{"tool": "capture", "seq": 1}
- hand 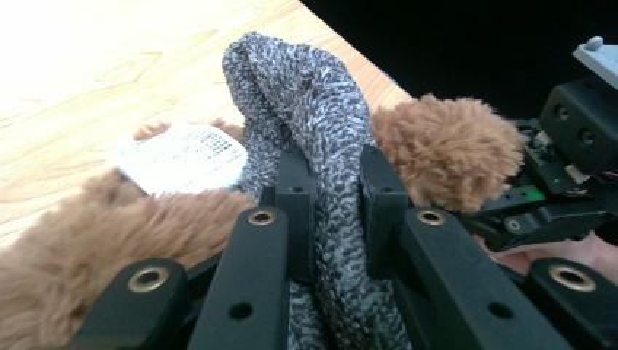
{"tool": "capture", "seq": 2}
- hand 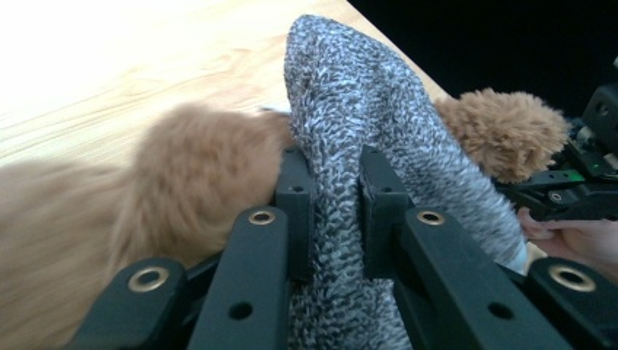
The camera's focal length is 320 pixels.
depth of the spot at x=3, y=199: 0.18 m.
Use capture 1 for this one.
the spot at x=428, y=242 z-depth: 0.07 m.
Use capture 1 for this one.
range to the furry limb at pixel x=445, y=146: 0.14 m.
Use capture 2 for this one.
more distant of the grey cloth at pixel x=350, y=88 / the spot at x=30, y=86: The spot at x=30, y=86.
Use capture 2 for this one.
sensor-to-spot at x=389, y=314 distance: 0.09 m.
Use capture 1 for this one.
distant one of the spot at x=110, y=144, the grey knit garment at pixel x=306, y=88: The spot at x=110, y=144.
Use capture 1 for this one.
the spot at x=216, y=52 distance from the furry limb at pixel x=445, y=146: 0.25 m.
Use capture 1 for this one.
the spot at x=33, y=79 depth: 0.22 m.
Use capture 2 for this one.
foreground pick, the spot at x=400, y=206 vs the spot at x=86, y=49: The spot at x=400, y=206.
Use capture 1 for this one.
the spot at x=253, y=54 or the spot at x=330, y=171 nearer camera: The spot at x=330, y=171.
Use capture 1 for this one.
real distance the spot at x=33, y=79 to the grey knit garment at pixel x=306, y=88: 0.22 m.
